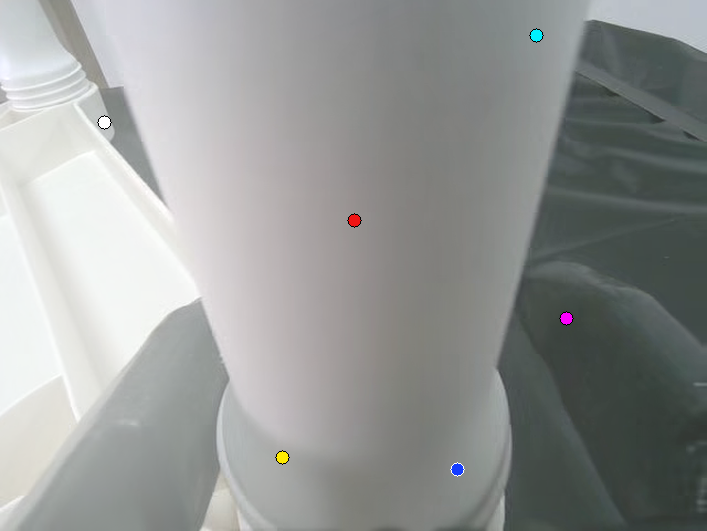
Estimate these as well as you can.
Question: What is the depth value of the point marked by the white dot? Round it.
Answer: 0.39 m

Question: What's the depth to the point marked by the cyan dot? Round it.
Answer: 0.04 m

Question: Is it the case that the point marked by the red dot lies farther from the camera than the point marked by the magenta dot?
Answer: no

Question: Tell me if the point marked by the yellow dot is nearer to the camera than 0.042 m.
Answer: no

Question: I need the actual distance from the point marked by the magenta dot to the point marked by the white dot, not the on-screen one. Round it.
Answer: 0.43 m

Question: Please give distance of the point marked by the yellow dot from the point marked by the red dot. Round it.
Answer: 0.03 m

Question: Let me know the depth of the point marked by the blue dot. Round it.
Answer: 0.06 m

